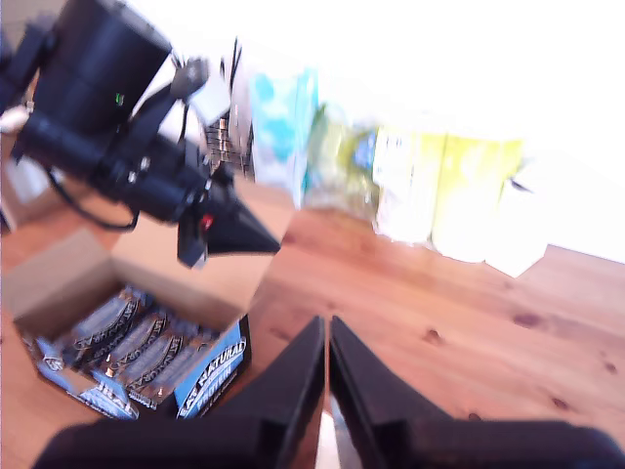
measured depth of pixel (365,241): 807 millimetres
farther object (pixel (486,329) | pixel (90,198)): pixel (90,198)
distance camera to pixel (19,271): 534 millimetres
